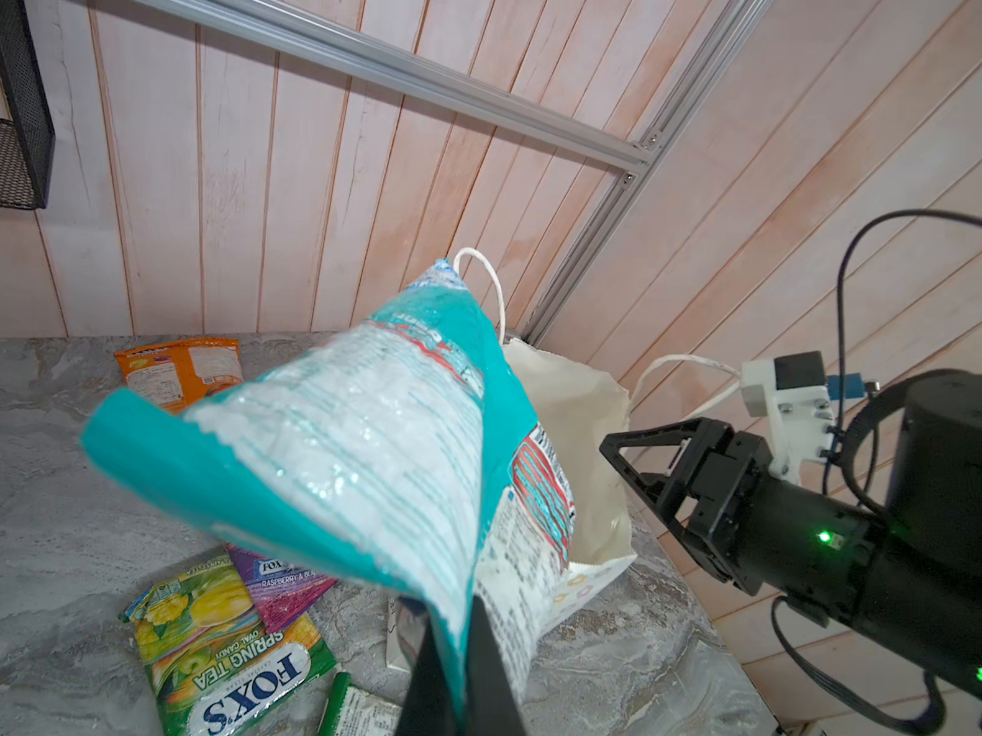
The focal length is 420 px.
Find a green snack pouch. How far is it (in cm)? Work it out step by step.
Location: (222, 668)
Opposite edges: (172, 578), (260, 715)
Size in pixels = √((260 - 172)² + (715 - 578)²) = 163 px
True size ≈ 13.4 cm
Distance = focal length · true size / size in pixels = 420 · 13.4 / 163 = 34.5 cm
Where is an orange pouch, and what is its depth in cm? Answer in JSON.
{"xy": [176, 373], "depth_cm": 48.3}
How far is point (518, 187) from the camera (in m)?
0.641
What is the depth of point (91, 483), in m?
0.417
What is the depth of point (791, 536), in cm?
22.4
